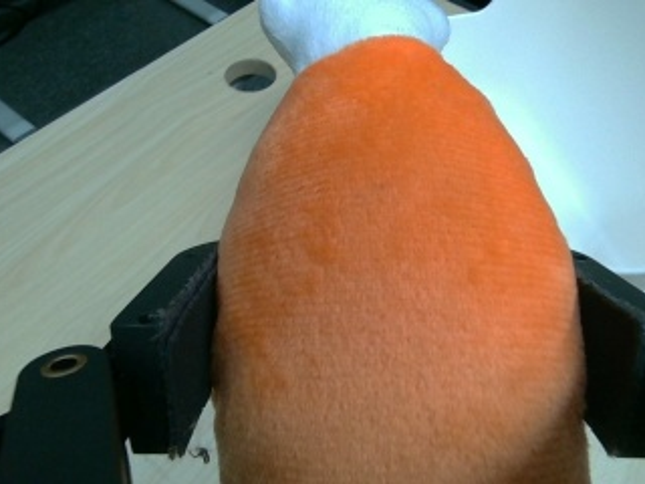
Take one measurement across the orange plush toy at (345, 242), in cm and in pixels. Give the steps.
Actual size: about 6.1 cm
Endpoints: (220, 242), (565, 242)
Apparent size = 565 - 220 = 345 px
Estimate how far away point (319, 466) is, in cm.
6.0
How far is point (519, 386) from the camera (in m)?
0.06
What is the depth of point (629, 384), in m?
0.07
